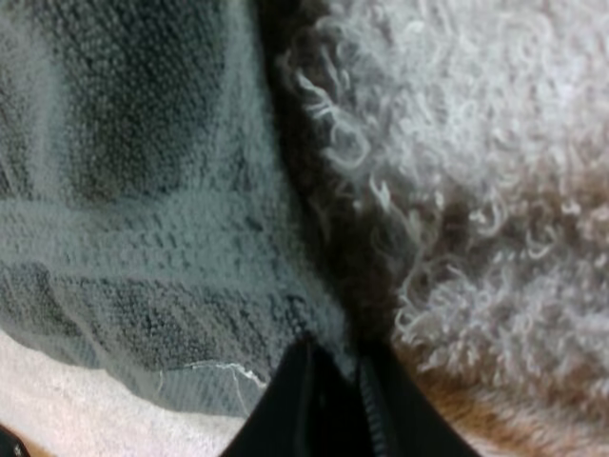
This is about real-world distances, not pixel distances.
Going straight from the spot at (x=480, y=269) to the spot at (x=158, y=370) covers 12 cm.
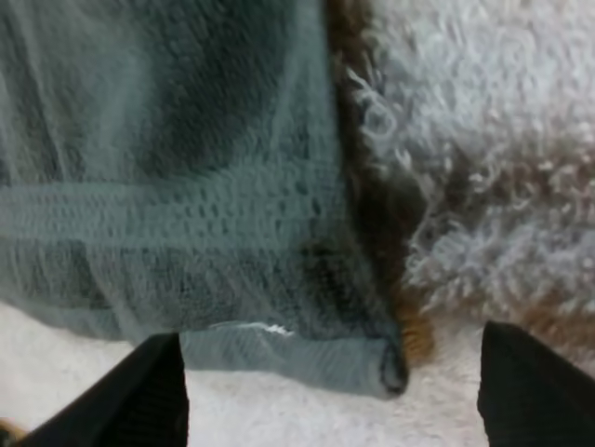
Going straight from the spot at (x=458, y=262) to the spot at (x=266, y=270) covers 6 cm.
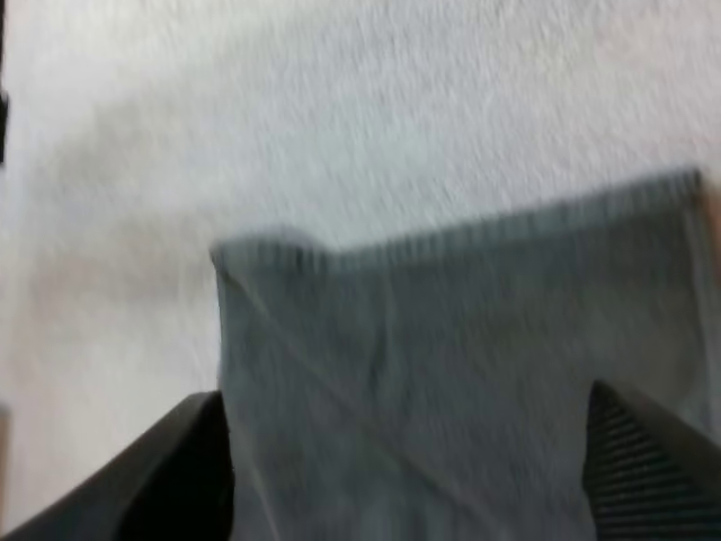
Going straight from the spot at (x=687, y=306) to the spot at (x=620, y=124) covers 8 cm.
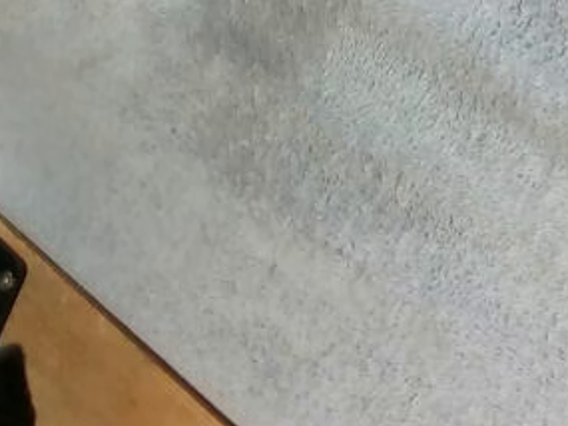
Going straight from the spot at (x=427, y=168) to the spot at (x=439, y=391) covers 7 cm.
